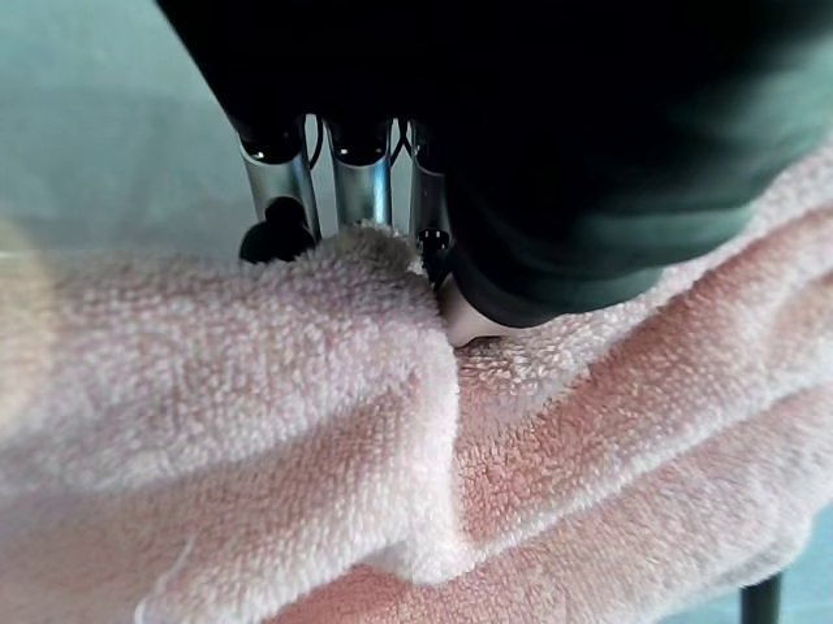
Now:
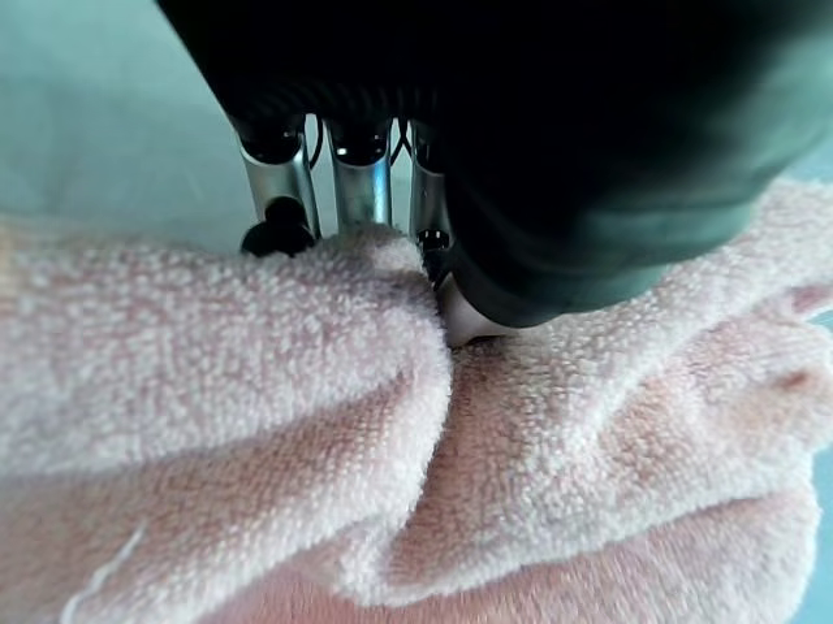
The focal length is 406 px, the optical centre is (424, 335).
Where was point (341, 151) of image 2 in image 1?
on the gripper
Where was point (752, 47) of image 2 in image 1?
on the gripper
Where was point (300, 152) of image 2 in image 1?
on the gripper
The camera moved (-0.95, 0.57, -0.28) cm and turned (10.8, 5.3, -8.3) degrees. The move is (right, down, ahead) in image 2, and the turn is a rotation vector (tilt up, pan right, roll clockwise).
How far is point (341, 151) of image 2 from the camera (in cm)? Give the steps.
Match in image 1: it moves with the camera, so can't triangulate
Estimated depth ≈ 12.7 cm
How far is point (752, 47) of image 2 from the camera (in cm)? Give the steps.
Match in image 1: it moves with the camera, so can't triangulate
Estimated depth ≈ 3.8 cm
